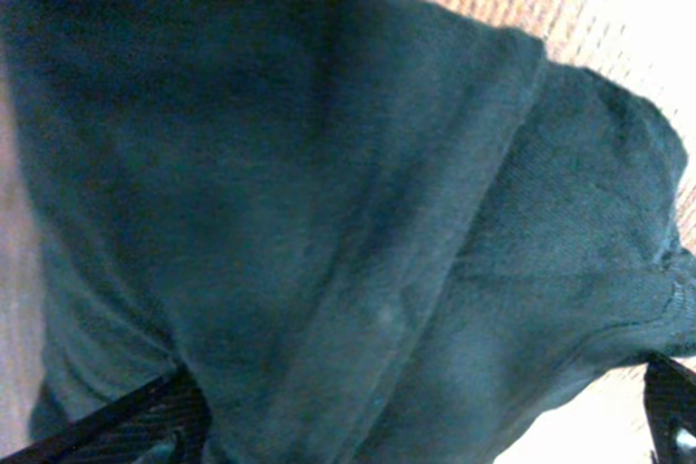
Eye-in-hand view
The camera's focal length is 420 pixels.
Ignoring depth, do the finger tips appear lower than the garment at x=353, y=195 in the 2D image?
Yes.
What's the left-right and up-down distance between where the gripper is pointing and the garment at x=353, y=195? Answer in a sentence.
Shift 0.9 cm to the left and 4.8 cm up.
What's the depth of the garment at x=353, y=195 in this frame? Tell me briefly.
About 7.0 cm.
